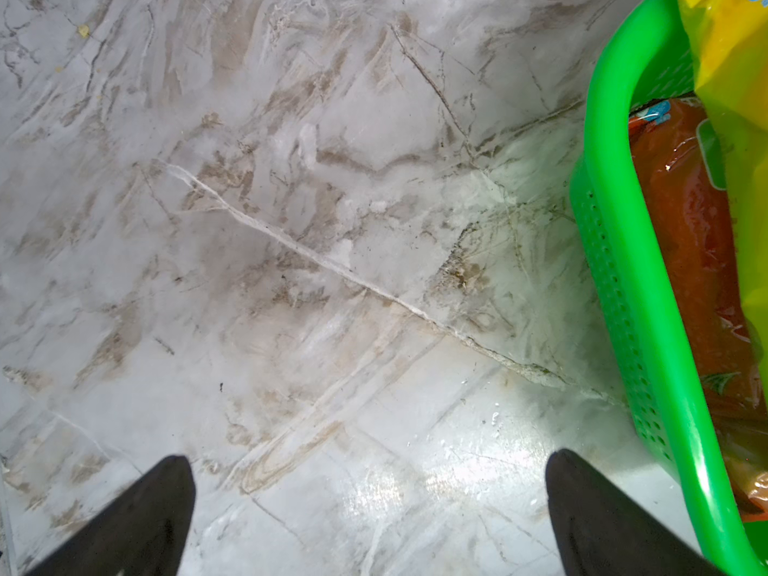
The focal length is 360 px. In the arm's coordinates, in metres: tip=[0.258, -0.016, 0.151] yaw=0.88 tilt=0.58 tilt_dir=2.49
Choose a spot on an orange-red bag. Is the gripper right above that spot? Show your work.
Orange-red bag: pixel (687, 241)
Spot straight below the gripper: (374, 374)
Gap right in the picture ≈ 0.159 m
Gap up in the picture ≈ 0.070 m
Picture right, in the arm's axes = (cos(yaw), sin(yaw)) = (cos(0.88), sin(0.88)) = (0.637, 0.771)
Picture up, in the arm's axes = (-sin(yaw), cos(yaw)) = (-0.771, 0.637)
Move = gap right × picture right + gap up × picture up = 0.159 × (0.637, 0.771) + 0.070 × (-0.771, 0.637) = (0.047, 0.167) m
New position = tip + move = (0.258, -0.016) + (0.047, 0.167) = (0.305, 0.151) m
Length of the move = √(0.047² + 0.167²) = 0.173 m
Lined up (within 0.02 m)? 0.173 ≥ 0.02, so no
